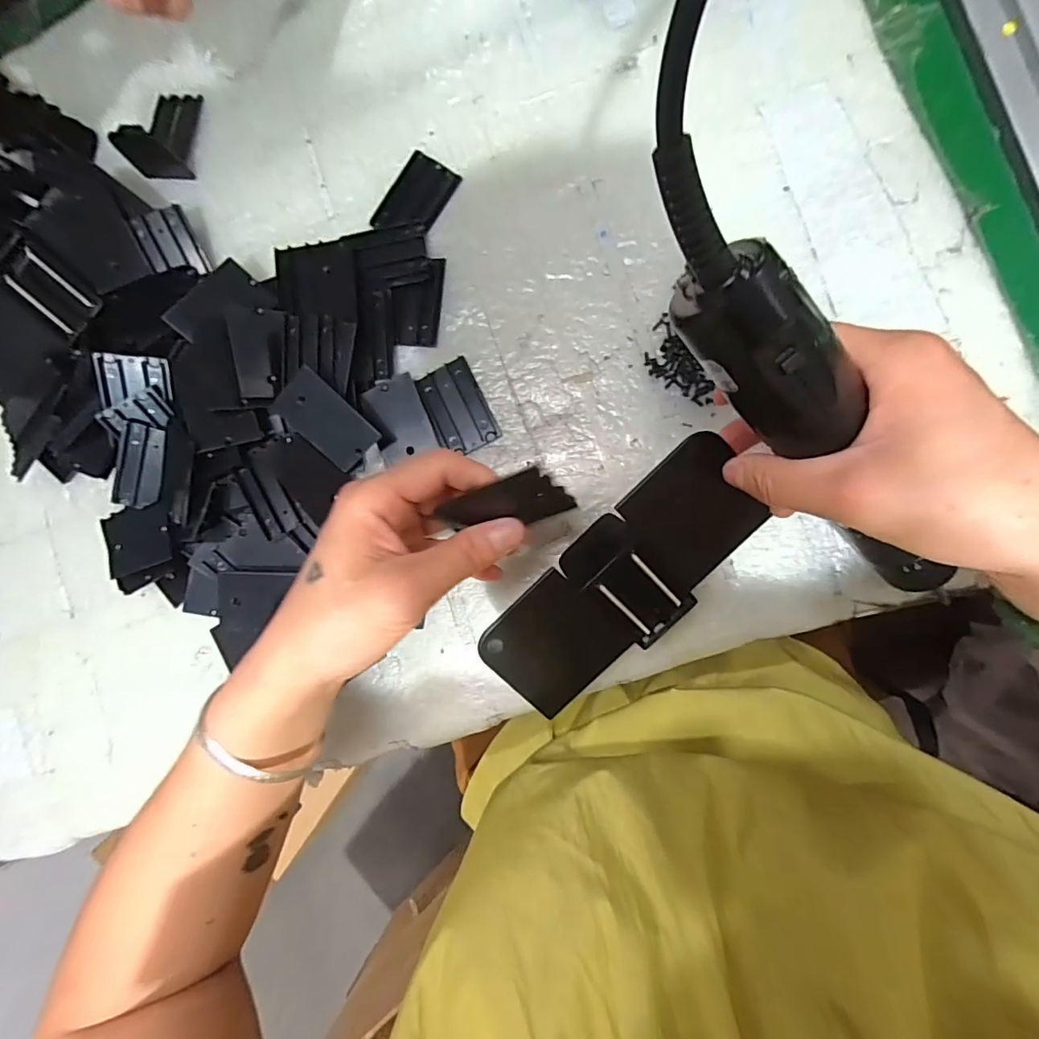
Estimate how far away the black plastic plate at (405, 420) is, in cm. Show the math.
Endpoints: (382, 381), (412, 456)
Actual span ≈ 5.0 cm
Apparent span = √((412 - 382)² + (456 - 381)²) = 81 px
Focal length ≈ 490 px
Distance from the camera = focal length · actual span / apparent span = 490 · 5.0 / 81 = 30.2 cm
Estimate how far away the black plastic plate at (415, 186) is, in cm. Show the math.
Endpoints: (425, 153), (374, 230)
Actual span ≈ 5.7 cm
Apparent span = √((425 - 374)² + (230 - 153)²) = 92 px
Distance from the camera = focal length · actual span / apparent span = 490 · 5.7 / 92 = 30.4 cm
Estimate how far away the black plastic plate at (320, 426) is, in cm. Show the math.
Endpoints: (284, 388), (364, 456)
Actual span ≈ 6.2 cm
Apparent span = √((364 - 284)² + (456 - 388)²) = 105 px
Distance from the camera = focal length · actual span / apparent span = 490 · 6.2 / 105 = 28.9 cm
